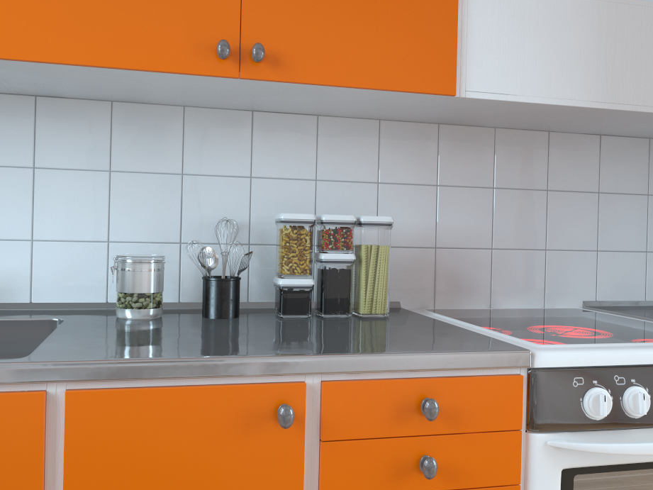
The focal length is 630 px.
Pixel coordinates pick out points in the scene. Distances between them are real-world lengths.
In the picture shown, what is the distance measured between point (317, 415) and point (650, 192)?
1521 millimetres

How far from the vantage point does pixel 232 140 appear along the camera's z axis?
1.72 meters

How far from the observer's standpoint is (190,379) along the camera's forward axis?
1060 millimetres

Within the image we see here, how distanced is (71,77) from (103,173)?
31 centimetres

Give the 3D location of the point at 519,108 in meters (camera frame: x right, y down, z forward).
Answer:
(0.50, -0.35, 1.64)

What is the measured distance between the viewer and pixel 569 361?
124 centimetres

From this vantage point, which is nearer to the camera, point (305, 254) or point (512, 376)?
point (512, 376)

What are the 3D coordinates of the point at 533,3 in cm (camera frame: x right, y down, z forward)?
(51, -60, 156)

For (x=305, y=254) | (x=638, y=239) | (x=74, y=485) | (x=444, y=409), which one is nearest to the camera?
(x=74, y=485)

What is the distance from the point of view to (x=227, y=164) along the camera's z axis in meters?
1.72

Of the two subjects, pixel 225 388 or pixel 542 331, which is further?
pixel 542 331

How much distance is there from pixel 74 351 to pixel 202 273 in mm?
503

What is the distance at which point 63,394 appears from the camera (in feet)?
3.31

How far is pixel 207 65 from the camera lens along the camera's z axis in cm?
135

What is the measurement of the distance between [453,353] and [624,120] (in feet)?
3.31

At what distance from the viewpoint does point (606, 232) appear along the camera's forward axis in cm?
204

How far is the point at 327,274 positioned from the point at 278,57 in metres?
0.54

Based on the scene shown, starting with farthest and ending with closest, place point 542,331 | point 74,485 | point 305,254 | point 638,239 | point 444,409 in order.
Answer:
point 638,239, point 305,254, point 542,331, point 444,409, point 74,485

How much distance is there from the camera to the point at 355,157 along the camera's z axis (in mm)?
1816

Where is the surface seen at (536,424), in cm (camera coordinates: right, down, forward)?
(40, 34, 122)

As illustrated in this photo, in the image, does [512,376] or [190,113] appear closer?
[512,376]

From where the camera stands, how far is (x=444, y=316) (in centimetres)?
168

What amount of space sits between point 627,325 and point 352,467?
89cm
